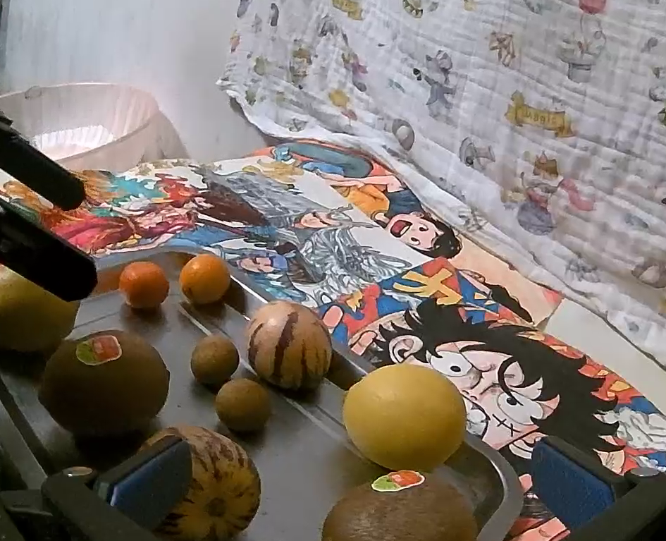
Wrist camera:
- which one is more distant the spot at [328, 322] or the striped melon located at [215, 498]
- the spot at [328, 322]
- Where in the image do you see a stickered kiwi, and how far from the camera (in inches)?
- [399, 523], 7 in
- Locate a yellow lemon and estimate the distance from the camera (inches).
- [403, 417], 10 in
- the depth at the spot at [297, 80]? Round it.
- approx. 28 in
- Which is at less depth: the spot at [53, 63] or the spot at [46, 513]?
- the spot at [46, 513]
